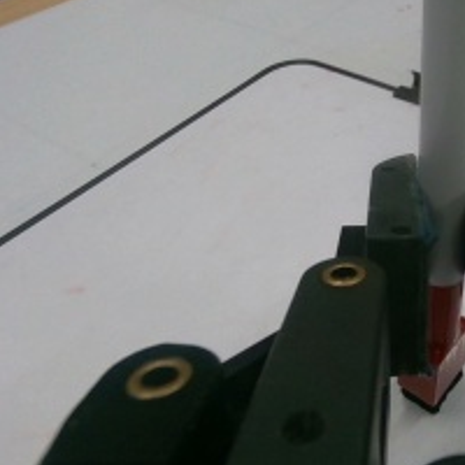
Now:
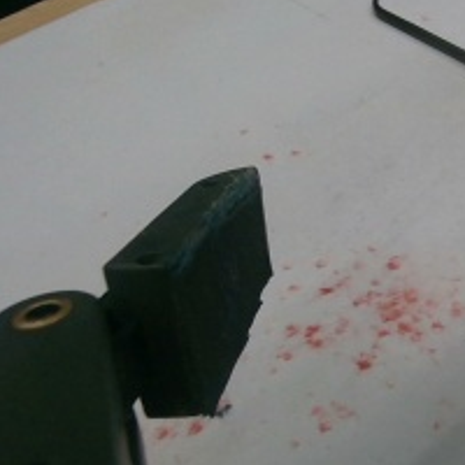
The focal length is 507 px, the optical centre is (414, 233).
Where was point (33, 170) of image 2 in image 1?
out of view
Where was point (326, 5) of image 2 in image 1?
out of view
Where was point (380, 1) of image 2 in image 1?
out of view
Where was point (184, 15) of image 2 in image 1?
out of view
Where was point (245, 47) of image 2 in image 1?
out of view
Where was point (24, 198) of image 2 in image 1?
out of view
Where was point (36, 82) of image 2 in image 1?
out of view
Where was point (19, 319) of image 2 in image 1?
on the gripper
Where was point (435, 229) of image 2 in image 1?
out of view
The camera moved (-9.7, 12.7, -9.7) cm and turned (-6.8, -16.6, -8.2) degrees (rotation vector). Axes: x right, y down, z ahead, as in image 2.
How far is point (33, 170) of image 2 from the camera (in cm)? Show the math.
Same point in image 1: out of view, so can't triangulate
Depth ≈ 23.6 cm
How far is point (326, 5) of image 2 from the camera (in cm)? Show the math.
Same point in image 1: out of view, so can't triangulate
Depth ≈ 28.9 cm
